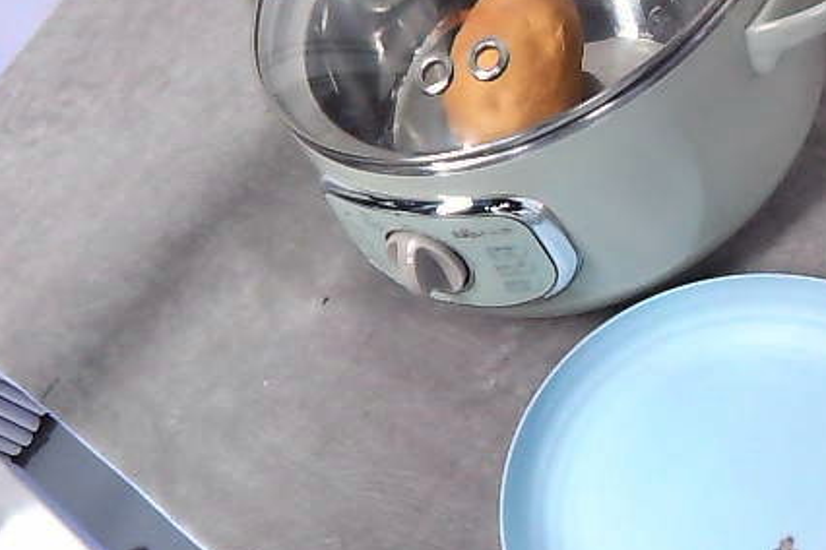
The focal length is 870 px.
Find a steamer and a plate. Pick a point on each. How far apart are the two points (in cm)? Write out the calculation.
Steamer: at (569, 177), depth ≈ 33.8 cm
Plate: at (761, 504), depth ≈ 36.6 cm
Gap in the image plane ≈ 15.4 cm
Depth gap = 36.6 - 33.8 = 2.8 cm
Straight-line distance = √(gap in the image plane² + depth gap²) = √(15.4² + 2.8²) = 15.7 cm
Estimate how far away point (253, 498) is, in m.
0.476
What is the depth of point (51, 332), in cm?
60.2
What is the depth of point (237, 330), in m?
0.534
